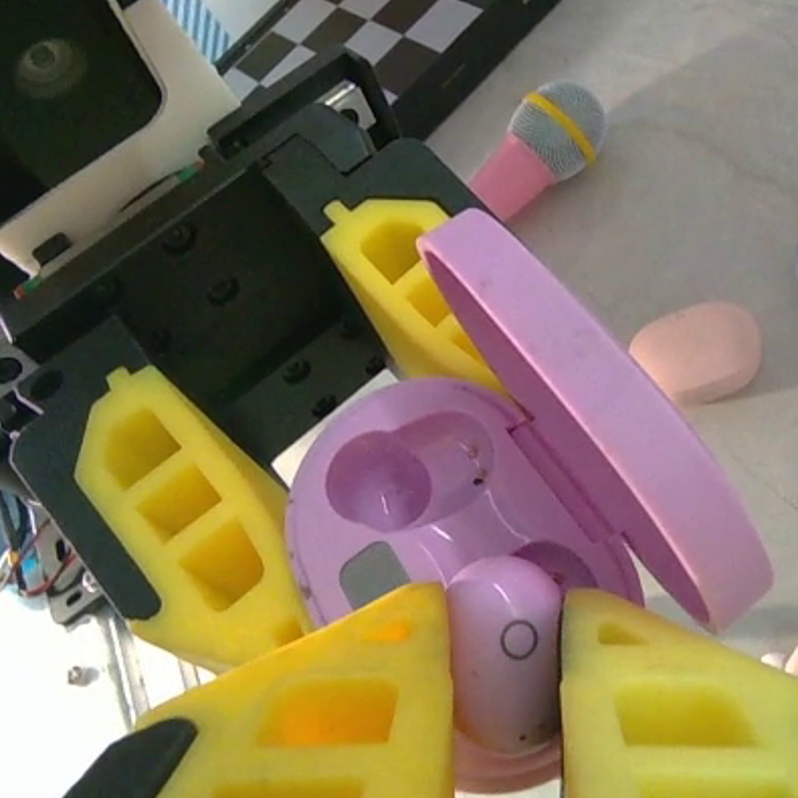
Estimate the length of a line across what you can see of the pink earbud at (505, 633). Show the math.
Physical size: about 2.1 cm
Edges: (505, 556), (505, 752)
Size in pixels = 752 - 556 = 196 px
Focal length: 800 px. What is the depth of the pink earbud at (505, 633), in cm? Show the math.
Distance = focal length * physical size / size in pixels = 800 * 2.1 / 196 = 8.6 cm
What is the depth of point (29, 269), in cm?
14.5
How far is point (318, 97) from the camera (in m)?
0.157
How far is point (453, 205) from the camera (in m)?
0.136
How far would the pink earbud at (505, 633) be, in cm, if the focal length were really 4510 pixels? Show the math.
Distance = focal length * physical size / size in pixels = 4510 * 2.1 / 196 = 48.3 cm
